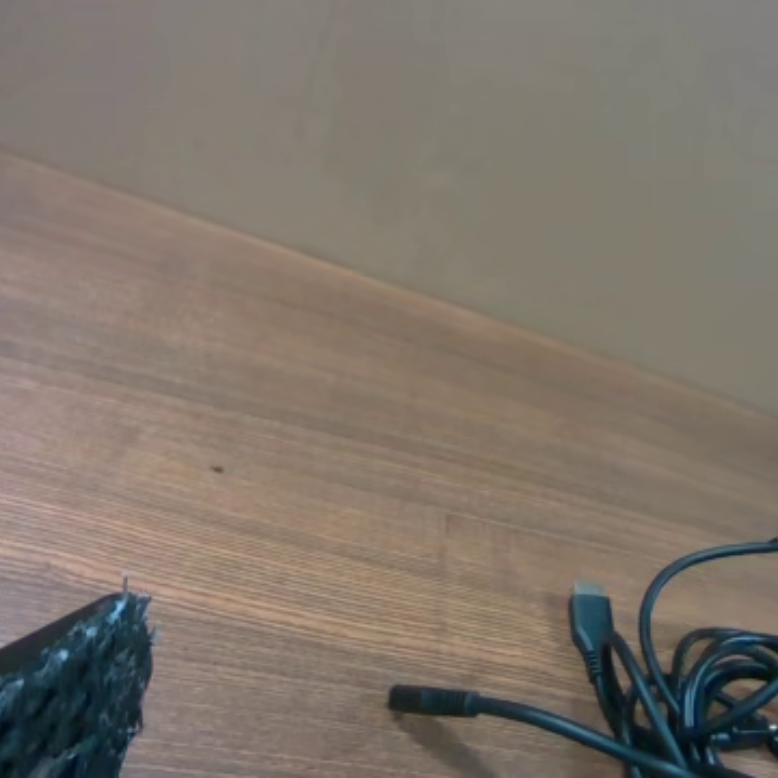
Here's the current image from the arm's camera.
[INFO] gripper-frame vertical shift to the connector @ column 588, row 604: Down by 177 mm.
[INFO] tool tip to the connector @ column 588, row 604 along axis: 196 mm.
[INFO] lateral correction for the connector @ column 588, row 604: Right.
